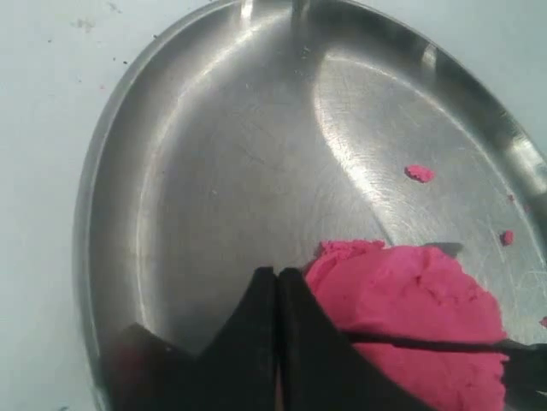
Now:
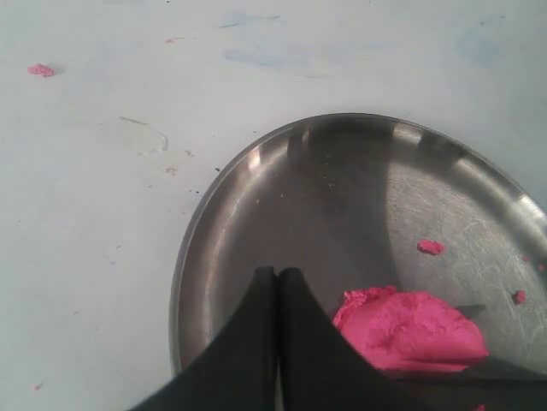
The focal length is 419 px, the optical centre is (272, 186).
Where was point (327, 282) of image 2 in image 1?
[303, 204]
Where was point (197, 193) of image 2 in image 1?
[125, 63]
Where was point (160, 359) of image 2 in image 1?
[56, 296]
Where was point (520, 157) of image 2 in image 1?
[502, 90]
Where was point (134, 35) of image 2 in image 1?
out of view
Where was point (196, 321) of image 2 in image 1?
[118, 241]
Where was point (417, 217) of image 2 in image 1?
[405, 137]
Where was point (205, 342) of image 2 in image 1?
[132, 273]
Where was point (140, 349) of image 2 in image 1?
[22, 281]
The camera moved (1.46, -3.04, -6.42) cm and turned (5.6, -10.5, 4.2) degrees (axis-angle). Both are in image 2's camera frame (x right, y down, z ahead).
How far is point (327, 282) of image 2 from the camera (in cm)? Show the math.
Same point in image 1: (303, 204)
Lens distortion: small
With the camera's turn undone = (303, 204) rotated by (-5.6, 10.5, -4.2) degrees = (386, 241)
Parallax in x = 386 - 327 = 59 px
Pixels from centre = 386 - 272 = 114 px
Depth = (focal length × move right - pixels from centre × move ahead) / parallax = (419 × 1.46 - 114 × (-6.42)) / 59 = (611.74 - (-731.88)) / 59 = 1343.62 / 59 = 22.8 cm
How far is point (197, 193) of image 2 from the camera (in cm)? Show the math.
Same point in image 1: (125, 63)
Lens distortion: small
With the camera's turn undone = (125, 63) rotated by (-5.6, 10.5, -4.2) degrees = (203, 119)
Parallax in y = 119 - 193 = -74 px
Pixels from centre = 119 - 186 = -67 px
Depth = (focal length × move down - pixels from centre × move ahead) / parallax = (419 × (-3.04) - (-67) × (-6.42)) / (-74) = (-1273.76 - 430.14) / (-74) = -1703.9 / (-74) = 23.0 cm
